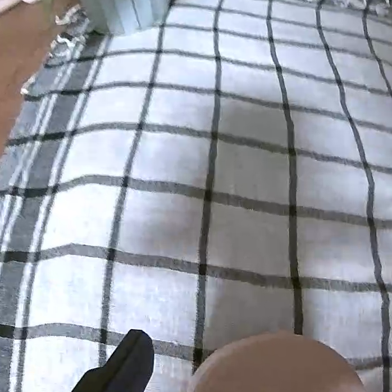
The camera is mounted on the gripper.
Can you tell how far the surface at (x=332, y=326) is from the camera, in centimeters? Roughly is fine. 19 centimeters
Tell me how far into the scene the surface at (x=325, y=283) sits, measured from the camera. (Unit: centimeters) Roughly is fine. 21 centimeters
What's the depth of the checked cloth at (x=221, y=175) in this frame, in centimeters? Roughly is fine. 25 centimeters
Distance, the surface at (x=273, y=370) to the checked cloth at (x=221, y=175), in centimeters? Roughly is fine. 17 centimeters
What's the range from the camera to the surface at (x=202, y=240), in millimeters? 226 millimeters
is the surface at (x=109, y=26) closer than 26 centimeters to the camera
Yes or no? no
